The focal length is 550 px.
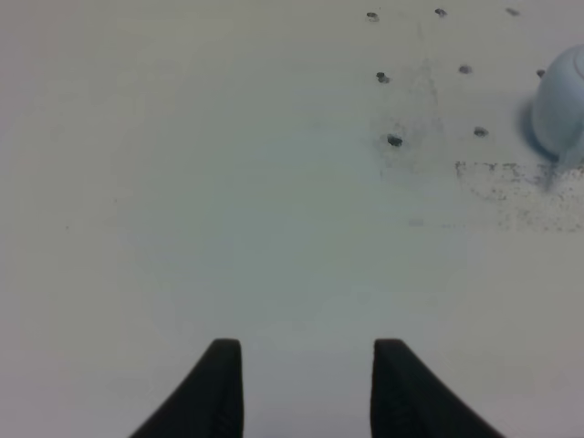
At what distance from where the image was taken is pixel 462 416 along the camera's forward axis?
0.088m

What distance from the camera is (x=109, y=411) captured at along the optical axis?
300 mm

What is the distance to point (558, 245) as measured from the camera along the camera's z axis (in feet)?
1.268

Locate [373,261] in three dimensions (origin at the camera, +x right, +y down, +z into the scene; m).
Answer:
(0.051, 0.025, 0.364)

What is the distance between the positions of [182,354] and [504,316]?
7.83 inches

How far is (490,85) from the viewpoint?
463 millimetres

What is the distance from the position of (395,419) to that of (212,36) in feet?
1.370

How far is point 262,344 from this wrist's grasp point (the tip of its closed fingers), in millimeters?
209

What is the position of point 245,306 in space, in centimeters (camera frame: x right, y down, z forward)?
(-3.1, 5.1, 33.9)

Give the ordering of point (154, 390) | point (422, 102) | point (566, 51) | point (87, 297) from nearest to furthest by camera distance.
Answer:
point (154, 390) < point (87, 297) < point (566, 51) < point (422, 102)

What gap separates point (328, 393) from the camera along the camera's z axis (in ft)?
1.031

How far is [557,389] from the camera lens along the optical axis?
1.071 feet

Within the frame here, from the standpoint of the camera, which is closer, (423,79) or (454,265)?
(454,265)

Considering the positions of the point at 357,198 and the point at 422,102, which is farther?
the point at 422,102

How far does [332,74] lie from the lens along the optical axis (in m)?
0.456

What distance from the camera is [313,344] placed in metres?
0.329

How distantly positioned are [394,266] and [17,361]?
0.230 m

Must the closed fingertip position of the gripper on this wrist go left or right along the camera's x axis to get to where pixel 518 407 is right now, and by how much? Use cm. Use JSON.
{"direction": "right", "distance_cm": 12.3}

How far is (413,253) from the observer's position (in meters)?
0.370

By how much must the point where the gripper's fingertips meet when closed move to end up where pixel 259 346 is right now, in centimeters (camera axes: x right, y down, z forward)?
(-2.5, 4.2, 20.2)

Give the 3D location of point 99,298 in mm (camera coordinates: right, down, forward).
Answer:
(-118, 46, 334)

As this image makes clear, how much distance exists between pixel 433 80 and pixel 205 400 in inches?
16.36

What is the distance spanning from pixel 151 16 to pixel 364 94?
0.639 feet

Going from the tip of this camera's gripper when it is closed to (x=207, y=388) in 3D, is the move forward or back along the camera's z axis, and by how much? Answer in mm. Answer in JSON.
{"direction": "back", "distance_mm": 26}

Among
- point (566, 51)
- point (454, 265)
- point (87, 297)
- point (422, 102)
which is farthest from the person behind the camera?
point (422, 102)

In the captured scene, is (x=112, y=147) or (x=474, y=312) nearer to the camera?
(x=474, y=312)

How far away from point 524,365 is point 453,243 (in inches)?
3.48
